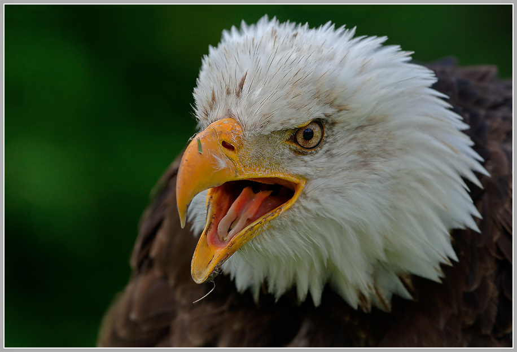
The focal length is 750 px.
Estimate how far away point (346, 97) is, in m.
0.348
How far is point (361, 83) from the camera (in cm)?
35.4
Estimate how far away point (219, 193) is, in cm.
36.0
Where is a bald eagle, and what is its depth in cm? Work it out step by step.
Position in the image: (330, 202)
Endpoints: (132, 256), (511, 152)
Size in the image = √((511 - 132)² + (256 - 152)²) = 393 px
Real size ≈ 19.5 cm
Depth = focal length · real size / size in the image = 750 · 19.5 / 393 = 37.2 cm
